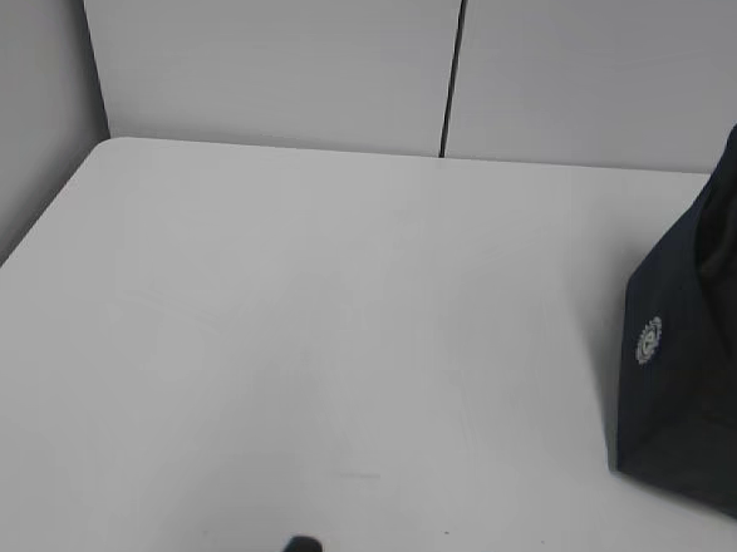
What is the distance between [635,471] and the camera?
1.155 ft

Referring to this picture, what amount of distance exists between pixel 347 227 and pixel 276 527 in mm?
248

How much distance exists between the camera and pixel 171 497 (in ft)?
1.124

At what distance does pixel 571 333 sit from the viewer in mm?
439

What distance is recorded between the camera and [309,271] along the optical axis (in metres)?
0.471

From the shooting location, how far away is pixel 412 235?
0.507m

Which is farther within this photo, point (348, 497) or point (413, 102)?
point (413, 102)

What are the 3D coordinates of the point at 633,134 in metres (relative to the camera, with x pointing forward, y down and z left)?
(0.608, -0.141, -0.264)

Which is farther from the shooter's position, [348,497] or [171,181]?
[171,181]

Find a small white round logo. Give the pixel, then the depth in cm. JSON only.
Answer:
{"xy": [650, 340], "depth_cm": 36.0}

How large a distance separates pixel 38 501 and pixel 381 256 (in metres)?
0.273

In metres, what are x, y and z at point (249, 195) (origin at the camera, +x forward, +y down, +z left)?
(0.530, -0.070, 0.102)

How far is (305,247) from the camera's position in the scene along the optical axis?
1.605 ft

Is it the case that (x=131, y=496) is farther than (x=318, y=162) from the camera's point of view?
No

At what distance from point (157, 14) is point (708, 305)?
0.486 metres

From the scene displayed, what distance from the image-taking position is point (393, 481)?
0.355 meters

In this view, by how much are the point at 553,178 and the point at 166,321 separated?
361 mm

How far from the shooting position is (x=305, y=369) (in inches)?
15.99
